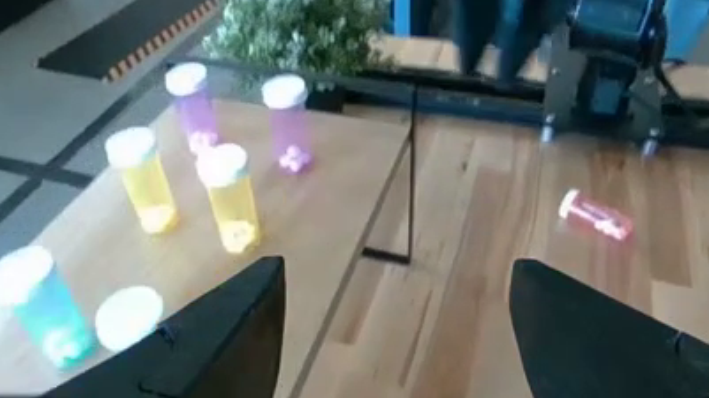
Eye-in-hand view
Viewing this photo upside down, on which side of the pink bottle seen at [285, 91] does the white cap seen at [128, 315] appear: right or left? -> right
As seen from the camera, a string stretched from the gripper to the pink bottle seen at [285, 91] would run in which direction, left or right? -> left
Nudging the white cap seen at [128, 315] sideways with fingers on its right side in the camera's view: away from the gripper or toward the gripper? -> away from the gripper
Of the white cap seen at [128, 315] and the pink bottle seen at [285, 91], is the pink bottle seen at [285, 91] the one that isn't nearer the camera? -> yes
